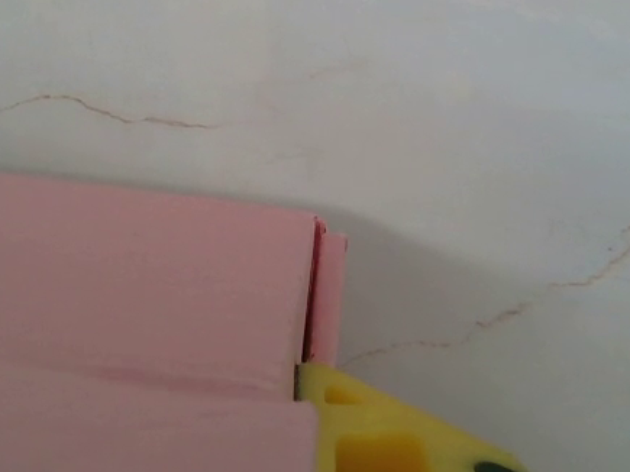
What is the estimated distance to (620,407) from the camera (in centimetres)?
16.4

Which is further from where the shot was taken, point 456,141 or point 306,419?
point 456,141

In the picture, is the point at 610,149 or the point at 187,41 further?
the point at 187,41

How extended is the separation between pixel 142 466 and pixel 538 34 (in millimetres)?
241

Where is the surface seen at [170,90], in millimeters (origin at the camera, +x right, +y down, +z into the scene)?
(-58, -58, 220)

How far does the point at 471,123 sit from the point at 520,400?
102mm

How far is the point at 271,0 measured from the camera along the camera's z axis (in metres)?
0.250

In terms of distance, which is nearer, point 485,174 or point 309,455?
point 309,455

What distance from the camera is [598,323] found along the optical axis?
0.176 m

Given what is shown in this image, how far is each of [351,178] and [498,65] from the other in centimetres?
8.6

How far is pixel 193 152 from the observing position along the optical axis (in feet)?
0.671

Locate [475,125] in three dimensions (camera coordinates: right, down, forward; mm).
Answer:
(60, -42, 216)

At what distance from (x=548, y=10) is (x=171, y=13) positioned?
0.168 metres

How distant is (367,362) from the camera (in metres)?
0.168

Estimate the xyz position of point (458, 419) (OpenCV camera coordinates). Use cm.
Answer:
(3.9, 5.0, 16.0)

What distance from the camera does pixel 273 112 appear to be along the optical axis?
216 mm

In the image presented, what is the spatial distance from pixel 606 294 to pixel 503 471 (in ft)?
0.444

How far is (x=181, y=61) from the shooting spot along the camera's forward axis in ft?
0.751

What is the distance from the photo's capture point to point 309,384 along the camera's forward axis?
3.41 inches

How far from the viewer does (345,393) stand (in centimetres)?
8.4

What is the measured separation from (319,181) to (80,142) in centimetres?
9.0

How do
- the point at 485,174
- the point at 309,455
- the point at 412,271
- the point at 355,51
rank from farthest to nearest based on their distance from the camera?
the point at 355,51 > the point at 485,174 > the point at 412,271 > the point at 309,455

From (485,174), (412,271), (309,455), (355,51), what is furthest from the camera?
(355,51)
